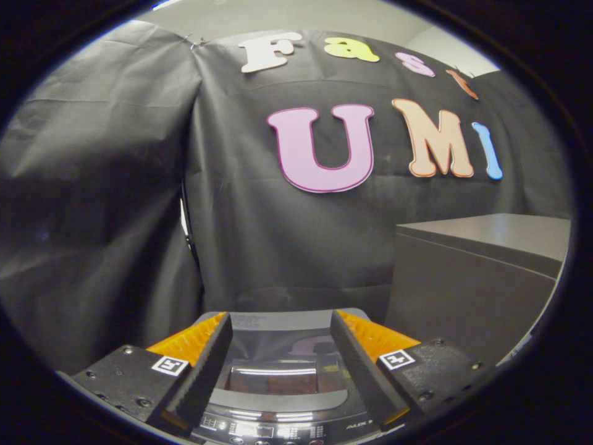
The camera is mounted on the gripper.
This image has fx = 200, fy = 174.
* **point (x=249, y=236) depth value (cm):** 37.7
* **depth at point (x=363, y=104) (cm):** 35.0
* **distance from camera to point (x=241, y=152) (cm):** 36.7
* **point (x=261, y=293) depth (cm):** 38.3
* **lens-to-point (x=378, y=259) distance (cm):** 36.8
